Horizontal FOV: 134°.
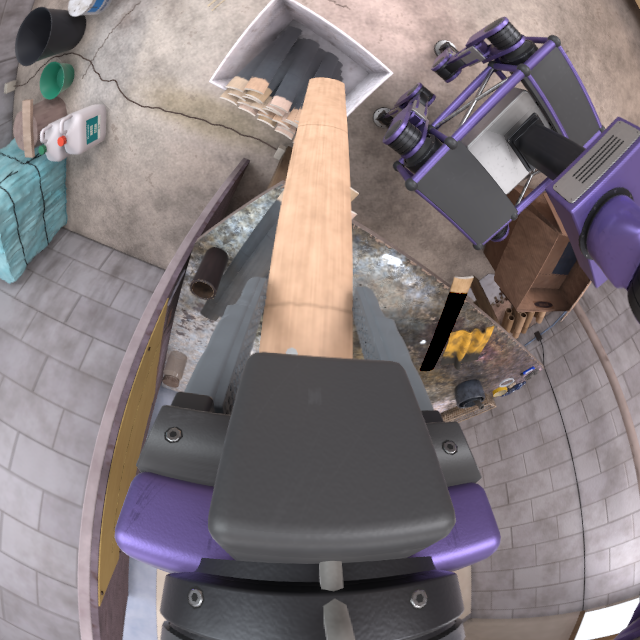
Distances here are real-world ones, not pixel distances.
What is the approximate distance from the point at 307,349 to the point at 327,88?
36.3 centimetres

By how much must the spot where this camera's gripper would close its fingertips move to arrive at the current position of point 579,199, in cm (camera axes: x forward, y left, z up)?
(7.9, -39.6, 16.5)

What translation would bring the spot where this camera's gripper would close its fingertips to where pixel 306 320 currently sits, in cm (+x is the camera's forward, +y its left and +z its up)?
(-1.2, 0.2, -1.6)

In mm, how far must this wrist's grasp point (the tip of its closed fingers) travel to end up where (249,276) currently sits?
453

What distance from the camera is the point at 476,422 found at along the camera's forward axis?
2.09 m

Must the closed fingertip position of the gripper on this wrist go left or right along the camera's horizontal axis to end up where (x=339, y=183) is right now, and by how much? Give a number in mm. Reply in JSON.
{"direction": "right", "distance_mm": 22}

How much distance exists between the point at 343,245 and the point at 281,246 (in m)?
0.04

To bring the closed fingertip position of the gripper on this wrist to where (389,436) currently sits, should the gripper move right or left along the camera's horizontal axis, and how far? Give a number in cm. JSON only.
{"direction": "right", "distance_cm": 1.6}

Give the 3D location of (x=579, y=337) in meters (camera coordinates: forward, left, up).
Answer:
(1.465, -2.059, -0.139)

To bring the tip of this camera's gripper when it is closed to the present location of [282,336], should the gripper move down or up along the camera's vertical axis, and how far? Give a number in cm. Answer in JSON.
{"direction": "down", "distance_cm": 2.5}

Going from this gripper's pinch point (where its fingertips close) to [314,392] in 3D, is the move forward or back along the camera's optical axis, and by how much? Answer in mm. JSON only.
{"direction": "back", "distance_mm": 125}

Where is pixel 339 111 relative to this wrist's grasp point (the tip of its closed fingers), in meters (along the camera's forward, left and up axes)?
(0.091, -0.029, 0.232)

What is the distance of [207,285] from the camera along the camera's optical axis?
0.54 meters

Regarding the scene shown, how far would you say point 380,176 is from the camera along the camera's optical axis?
3.548 feet

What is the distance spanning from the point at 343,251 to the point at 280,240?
4.3 cm

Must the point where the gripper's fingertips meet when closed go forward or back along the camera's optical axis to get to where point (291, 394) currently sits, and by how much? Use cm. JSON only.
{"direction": "back", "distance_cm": 12.6}

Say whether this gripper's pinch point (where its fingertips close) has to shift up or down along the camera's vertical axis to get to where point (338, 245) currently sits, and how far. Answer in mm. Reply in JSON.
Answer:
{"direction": "up", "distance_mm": 34}

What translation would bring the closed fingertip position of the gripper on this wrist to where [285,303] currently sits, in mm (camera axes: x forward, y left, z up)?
(-8, 14, -6)

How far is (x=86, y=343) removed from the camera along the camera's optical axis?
100.2cm

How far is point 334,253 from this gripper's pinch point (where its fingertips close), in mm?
33
